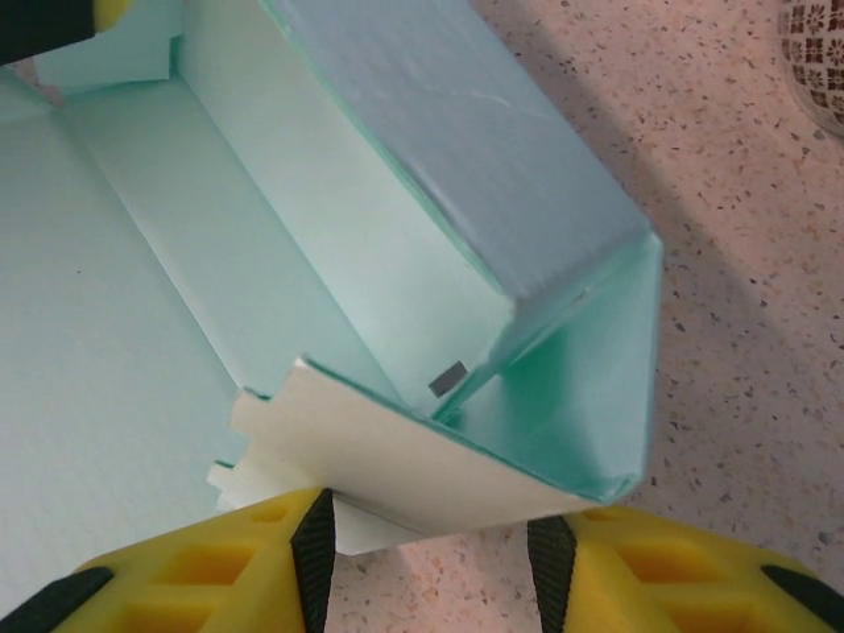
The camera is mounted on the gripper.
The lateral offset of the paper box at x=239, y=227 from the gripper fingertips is 6.5 cm to the left.
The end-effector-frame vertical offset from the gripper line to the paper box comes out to 2.3 cm up.
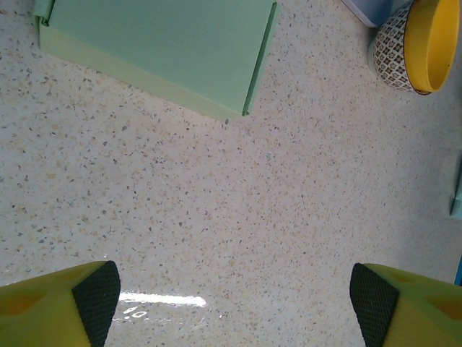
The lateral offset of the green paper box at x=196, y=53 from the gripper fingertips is 2.9 cm to the left.
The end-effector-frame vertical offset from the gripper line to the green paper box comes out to 5.8 cm up.
